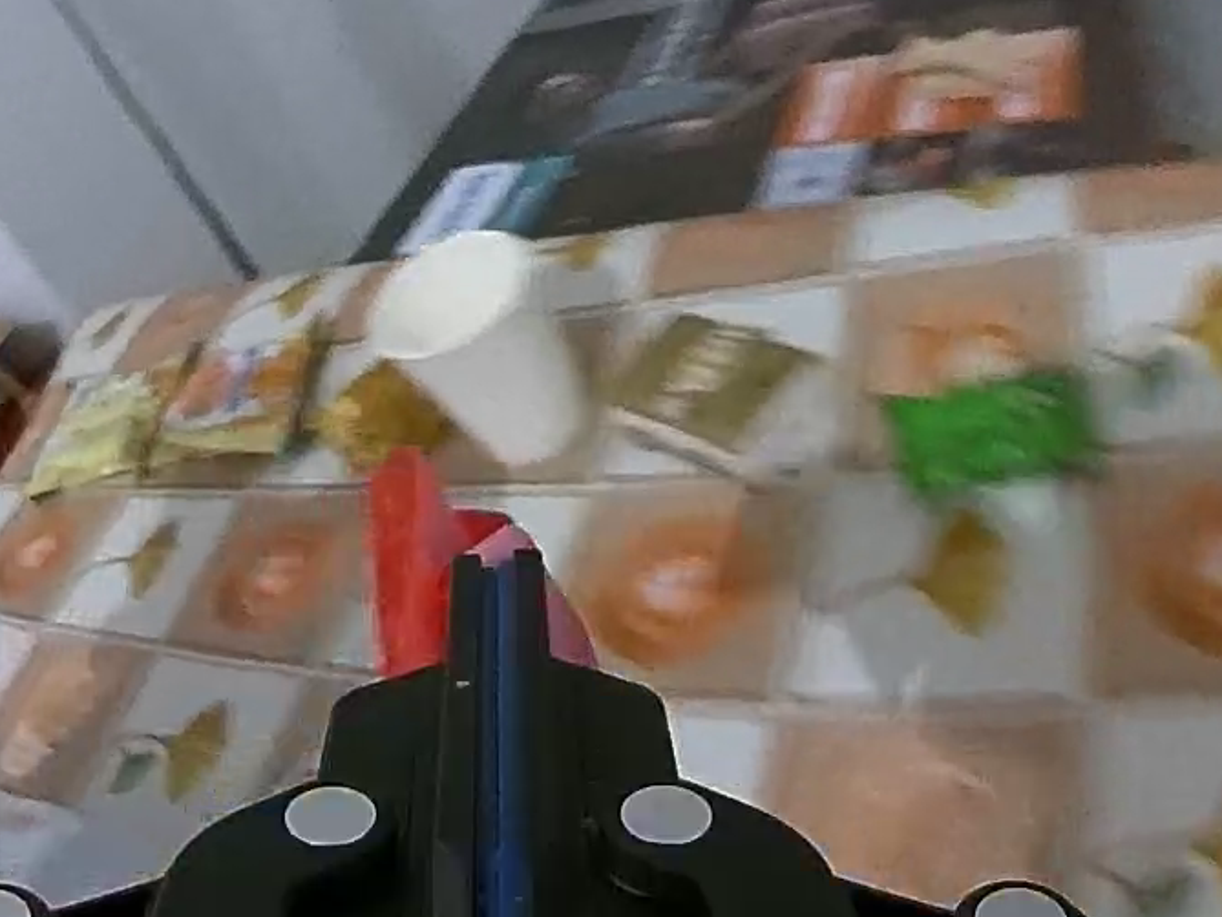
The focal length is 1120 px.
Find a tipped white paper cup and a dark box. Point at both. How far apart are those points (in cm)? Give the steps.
Tipped white paper cup: pixel (499, 344), depth ≈ 44.2 cm
Dark box: pixel (810, 70), depth ≈ 71.8 cm
Gap across the image ≈ 27.0 cm
Depth gap = 71.8 - 44.2 = 27.6 cm
Total distance = sqrt(gap across the image^2 + depth gap^2) = sqrt(27.0^2 + 27.6^2) = 38.6 cm
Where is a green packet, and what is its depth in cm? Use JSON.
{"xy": [992, 435], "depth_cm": 36.3}
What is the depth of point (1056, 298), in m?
0.39
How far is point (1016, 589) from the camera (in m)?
0.32
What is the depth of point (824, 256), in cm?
46.9
